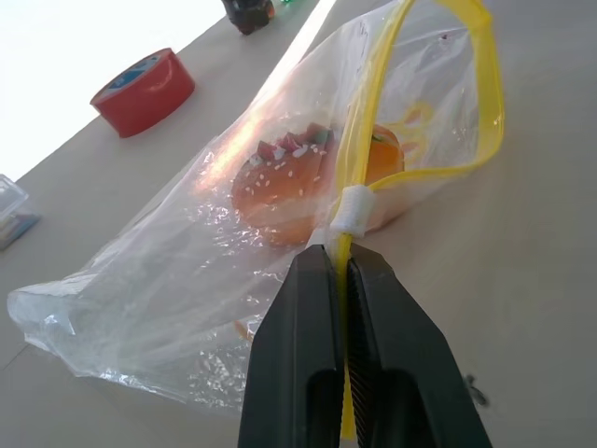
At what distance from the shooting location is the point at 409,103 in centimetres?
20.7

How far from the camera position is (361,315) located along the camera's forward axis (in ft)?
0.224

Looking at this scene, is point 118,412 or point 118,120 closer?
point 118,412

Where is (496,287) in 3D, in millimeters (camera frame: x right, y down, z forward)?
(75, 23, 138)

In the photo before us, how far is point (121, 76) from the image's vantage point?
0.461 meters

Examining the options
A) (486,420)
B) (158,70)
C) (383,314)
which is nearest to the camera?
(383,314)

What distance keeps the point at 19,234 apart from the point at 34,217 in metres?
0.021

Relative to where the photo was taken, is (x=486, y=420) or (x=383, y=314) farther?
(x=486, y=420)

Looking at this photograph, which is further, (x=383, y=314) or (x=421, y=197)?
(x=421, y=197)

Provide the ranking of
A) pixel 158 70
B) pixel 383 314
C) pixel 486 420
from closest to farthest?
pixel 383 314 → pixel 486 420 → pixel 158 70

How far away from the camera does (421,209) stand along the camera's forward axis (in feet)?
0.601

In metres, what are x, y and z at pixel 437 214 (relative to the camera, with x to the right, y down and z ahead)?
(0.068, -0.006, 0.177)

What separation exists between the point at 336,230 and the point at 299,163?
0.320 feet

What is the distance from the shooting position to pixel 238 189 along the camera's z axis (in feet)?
0.595

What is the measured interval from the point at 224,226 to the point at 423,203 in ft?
0.346

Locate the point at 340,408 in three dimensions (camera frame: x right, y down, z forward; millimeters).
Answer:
(8, 32, 64)

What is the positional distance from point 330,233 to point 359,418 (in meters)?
0.040

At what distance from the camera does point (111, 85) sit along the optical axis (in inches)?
17.85

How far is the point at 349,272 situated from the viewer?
0.262ft

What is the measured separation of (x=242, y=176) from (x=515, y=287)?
13.1cm

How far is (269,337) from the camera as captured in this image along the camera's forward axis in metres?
0.066

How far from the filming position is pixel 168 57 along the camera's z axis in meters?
0.422

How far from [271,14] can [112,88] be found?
22.8 cm
